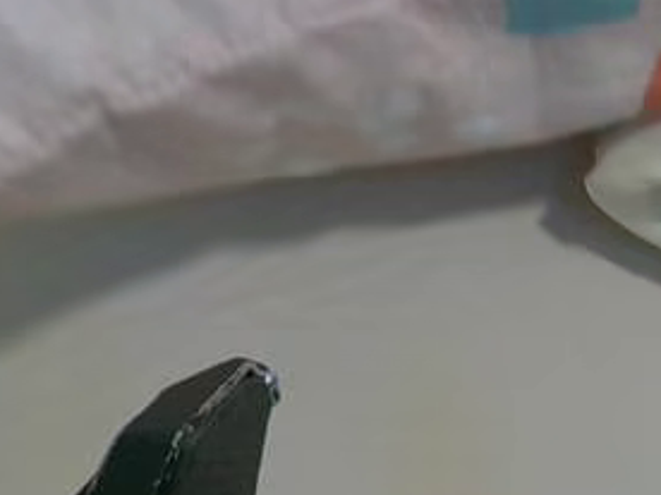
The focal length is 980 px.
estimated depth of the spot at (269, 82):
238 mm
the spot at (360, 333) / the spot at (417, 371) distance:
23 mm
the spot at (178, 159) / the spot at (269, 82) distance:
29 mm
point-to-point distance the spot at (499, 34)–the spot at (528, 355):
103 mm
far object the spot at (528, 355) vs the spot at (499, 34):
the spot at (528, 355)
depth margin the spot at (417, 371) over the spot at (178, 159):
54 mm
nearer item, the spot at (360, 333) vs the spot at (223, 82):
the spot at (223, 82)
